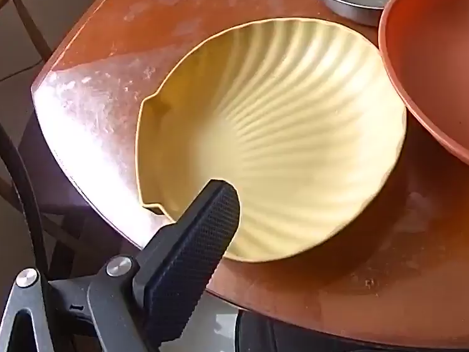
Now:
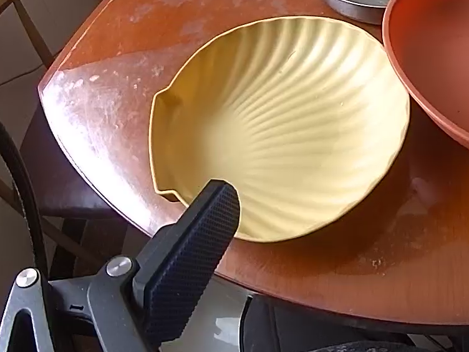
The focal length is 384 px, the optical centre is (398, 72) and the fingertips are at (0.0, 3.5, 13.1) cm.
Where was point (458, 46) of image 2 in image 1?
[460, 51]
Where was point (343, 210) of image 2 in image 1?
[335, 229]
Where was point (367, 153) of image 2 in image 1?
[361, 167]
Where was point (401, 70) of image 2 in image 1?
[396, 77]
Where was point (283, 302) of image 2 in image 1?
[272, 321]
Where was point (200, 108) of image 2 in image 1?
[190, 114]
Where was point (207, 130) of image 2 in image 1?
[197, 138]
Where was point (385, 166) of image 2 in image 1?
[379, 183]
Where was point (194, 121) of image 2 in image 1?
[183, 128]
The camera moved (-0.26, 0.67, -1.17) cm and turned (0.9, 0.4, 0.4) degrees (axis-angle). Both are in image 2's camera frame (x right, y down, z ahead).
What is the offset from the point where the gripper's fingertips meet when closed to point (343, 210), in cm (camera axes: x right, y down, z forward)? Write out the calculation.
Same point in image 1: (335, 229)
Lens distortion: too large to triangulate
Depth ~ 15.0 cm
Right of the camera ~ -2.3 cm
Down from the camera ~ 5.7 cm
Offset = (right, down, depth) - fingertips = (-2.3, 5.7, 15.0) - (0.0, 3.5, 13.1) = (-2.3, 2.2, 1.9) cm
Would the fingertips close on that exact spot? no
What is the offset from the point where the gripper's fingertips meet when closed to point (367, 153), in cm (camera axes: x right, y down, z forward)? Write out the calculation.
Same point in image 1: (361, 167)
Lens distortion: small
Without the rotation = (361, 167) rotated by (-0.9, -0.4, -0.4) degrees = (359, 174)
Shift in y = 174 - 153 = 21 px
Pixels from centre = 174 - 72 = 102 px
Depth = (focal length * move down - pixels from centre * move ahead) / shift = (384 * 0.67 - 102 * (-1.17)) / 21 = (257.28 - (-119.34)) / 21 = 376.62 / 21 = 17.9 cm
Right of the camera = (x - centre x) * depth / focal length = (367 - 398) * 17.9 / 384 = -1.4 cm
Down from the camera = (y - centre y) * depth / focal length = (153 - 72) * 17.9 / 384 = 3.8 cm
Offset = (right, down, depth) - fingertips = (-1.4, 3.8, 17.9) - (0.0, 3.5, 13.1) = (-1.4, 0.3, 4.8) cm
Would the fingertips close on that exact spot? no
